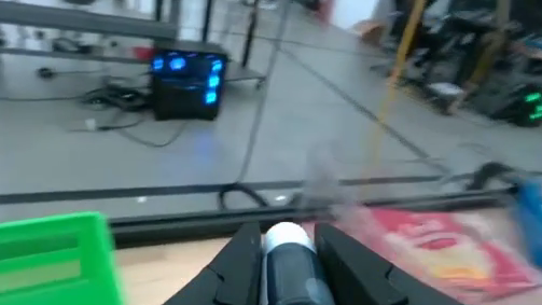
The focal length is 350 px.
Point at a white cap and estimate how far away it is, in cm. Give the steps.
Location: (287, 233)
Opposite edges: (265, 237), (308, 236)
Size in the image = sqrt((308 - 265)^2 + (237 - 236)^2) = 43 px
Real size: about 1.2 cm
Distance = focal length * real size / size in the image = 350 * 1.2 / 43 = 9.8 cm
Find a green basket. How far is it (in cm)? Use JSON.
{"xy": [28, 266], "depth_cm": 23.7}
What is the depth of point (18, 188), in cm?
147.2
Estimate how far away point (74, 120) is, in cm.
202.3
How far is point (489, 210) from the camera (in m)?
0.500
